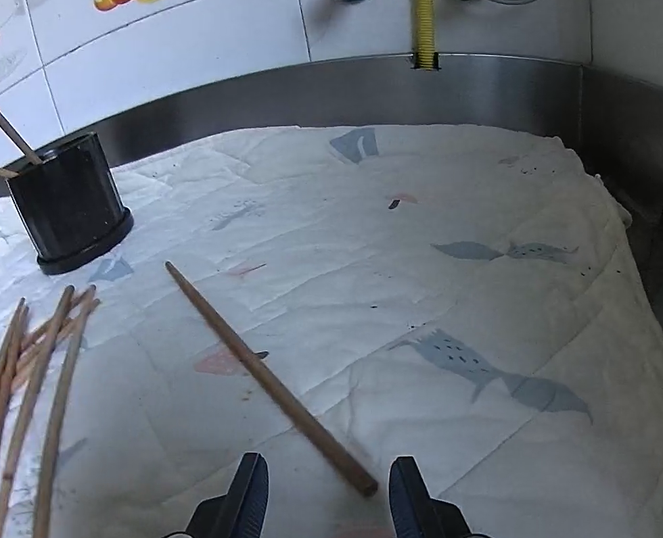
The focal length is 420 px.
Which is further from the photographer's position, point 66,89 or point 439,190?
point 66,89

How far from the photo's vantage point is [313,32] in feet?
1.33

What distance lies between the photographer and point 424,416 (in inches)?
6.07

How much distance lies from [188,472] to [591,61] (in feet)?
1.83

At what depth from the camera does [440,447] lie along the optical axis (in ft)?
0.46

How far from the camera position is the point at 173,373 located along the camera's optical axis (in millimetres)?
199

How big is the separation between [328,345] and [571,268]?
155 millimetres

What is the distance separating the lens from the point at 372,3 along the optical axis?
384 millimetres

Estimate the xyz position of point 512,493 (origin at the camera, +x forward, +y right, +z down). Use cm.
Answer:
(12.1, 6.5, 7.6)

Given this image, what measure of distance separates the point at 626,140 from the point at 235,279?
0.39m

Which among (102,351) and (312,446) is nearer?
(312,446)

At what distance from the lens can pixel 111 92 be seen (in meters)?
0.43

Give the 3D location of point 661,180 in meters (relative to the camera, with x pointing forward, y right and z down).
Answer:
(0.277, 0.287, -0.097)

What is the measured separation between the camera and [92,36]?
390 millimetres

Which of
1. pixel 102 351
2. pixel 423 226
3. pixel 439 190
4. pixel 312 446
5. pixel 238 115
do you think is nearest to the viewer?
pixel 312 446

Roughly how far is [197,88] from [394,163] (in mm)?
231

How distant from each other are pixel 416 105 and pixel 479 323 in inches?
11.88

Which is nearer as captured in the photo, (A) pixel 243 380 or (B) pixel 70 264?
(A) pixel 243 380

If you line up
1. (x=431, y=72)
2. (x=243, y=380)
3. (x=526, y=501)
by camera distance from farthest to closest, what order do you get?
(x=431, y=72) > (x=243, y=380) > (x=526, y=501)

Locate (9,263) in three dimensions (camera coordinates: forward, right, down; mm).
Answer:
(411, -402, -31)

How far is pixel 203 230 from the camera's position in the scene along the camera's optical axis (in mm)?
345

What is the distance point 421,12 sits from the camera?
0.37 meters

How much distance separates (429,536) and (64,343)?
26.6cm
